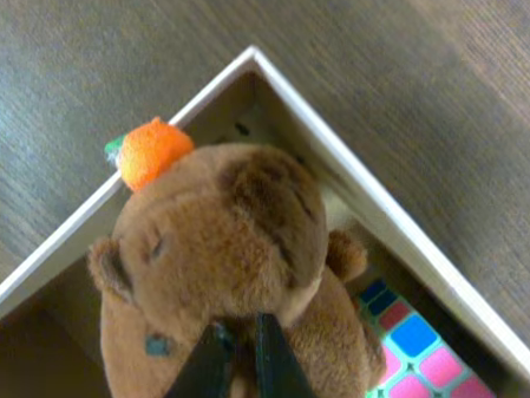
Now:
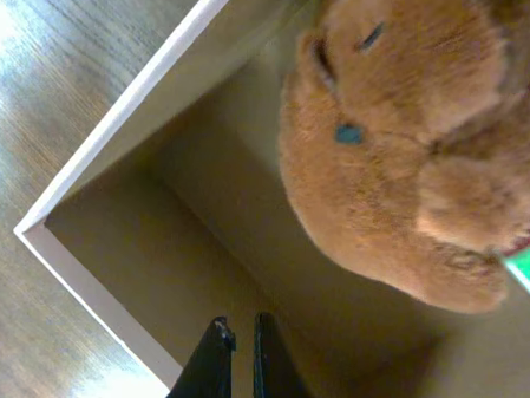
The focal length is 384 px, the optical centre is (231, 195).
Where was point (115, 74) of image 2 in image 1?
[13, 224]
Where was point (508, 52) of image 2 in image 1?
[283, 255]
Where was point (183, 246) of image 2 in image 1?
[67, 387]
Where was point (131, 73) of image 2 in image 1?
[29, 223]
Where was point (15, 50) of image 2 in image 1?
out of view
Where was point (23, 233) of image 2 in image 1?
out of view
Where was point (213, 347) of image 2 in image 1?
on the gripper
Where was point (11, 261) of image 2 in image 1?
out of view
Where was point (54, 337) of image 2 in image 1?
out of view
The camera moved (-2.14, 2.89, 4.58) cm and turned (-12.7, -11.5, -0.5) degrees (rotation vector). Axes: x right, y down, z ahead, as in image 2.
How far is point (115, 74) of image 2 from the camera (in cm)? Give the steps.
Match in image 1: (13, 224)
Lens distortion: small
Without the rotation = (13, 224) rotated by (12.7, 11.5, 0.5) degrees = (105, 138)
Disparity in y = 138 - 74 = 64 px
Pixels from centre = 138 - 195 = -57 px
Depth = (focal length * move down - pixels from centre * move ahead) / disparity = (384 * 2.89 - (-57) * 4.58) / 64 = (1109.76 - (-261.06)) / 64 = 1370.82 / 64 = 21.4 cm
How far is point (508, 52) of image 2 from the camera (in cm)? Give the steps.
Match in image 1: (283, 255)
Lens distortion: small
Without the rotation = (283, 255) rotated by (12.7, 11.5, 0.5) degrees = (364, 171)
Disparity in x = 364 - 508 = -144 px
Pixels from centre = 364 - 231 = 133 px
Depth = (focal length * move right - pixels from centre * move ahead) / disparity = (384 * (-2.14) - 133 * 4.58) / (-144) = (-821.76 - 609.14) / (-144) = -1430.9 / (-144) = 9.9 cm
